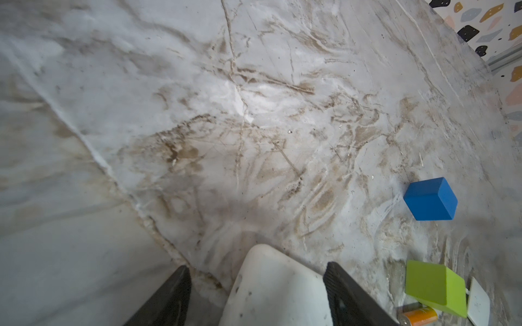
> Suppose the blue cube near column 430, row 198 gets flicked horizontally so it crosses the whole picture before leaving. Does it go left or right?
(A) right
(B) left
B
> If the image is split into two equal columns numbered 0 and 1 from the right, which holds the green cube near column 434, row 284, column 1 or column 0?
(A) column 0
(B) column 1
A
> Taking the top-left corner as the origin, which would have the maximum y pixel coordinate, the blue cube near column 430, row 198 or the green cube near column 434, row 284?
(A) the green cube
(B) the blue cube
A
